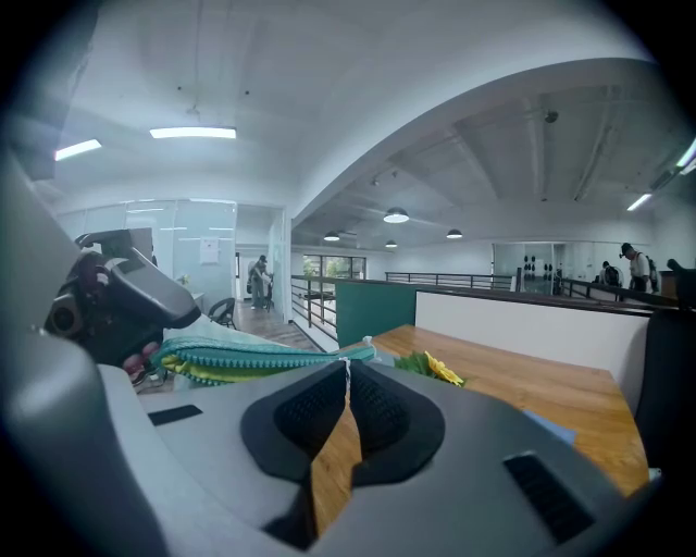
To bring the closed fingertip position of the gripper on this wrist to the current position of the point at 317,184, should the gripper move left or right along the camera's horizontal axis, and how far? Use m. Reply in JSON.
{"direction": "left", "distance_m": 0.465}

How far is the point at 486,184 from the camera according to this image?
9.612ft

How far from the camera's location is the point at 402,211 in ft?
9.69

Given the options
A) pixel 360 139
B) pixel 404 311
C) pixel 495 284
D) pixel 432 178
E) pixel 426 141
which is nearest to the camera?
pixel 404 311

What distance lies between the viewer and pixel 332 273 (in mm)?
4952

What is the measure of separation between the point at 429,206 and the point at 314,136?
3.68m

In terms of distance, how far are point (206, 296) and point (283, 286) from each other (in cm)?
139.9

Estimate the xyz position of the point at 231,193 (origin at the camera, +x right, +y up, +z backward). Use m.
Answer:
(-2.089, 1.547, -2.320)

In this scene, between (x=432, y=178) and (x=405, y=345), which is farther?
(x=432, y=178)

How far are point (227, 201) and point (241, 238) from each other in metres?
0.97

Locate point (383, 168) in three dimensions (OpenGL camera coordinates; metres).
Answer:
(0.675, 2.265, -2.885)

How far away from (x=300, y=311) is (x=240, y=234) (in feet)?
6.96

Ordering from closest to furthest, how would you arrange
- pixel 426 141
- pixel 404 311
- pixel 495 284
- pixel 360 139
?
pixel 404 311, pixel 360 139, pixel 426 141, pixel 495 284

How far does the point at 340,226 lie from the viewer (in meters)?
4.97

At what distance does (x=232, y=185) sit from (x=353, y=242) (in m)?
3.59

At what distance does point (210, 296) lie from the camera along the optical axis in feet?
7.44

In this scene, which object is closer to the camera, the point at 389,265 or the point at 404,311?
the point at 404,311

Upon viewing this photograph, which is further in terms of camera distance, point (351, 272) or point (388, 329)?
point (351, 272)

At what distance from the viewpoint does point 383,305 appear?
40.65 inches

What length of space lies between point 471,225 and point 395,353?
5.49 metres

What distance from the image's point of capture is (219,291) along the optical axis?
7.735 ft

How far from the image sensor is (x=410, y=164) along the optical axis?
2767mm

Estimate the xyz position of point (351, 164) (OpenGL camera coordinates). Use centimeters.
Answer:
(2.1, 116.9, -145.2)

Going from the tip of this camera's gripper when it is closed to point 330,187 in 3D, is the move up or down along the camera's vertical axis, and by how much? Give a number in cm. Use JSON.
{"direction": "up", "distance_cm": 124.7}

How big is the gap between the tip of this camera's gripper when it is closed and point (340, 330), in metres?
1.26

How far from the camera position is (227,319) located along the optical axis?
82.21 inches

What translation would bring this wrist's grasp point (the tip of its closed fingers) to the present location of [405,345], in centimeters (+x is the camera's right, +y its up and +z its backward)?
(24.3, -22.2, -54.7)
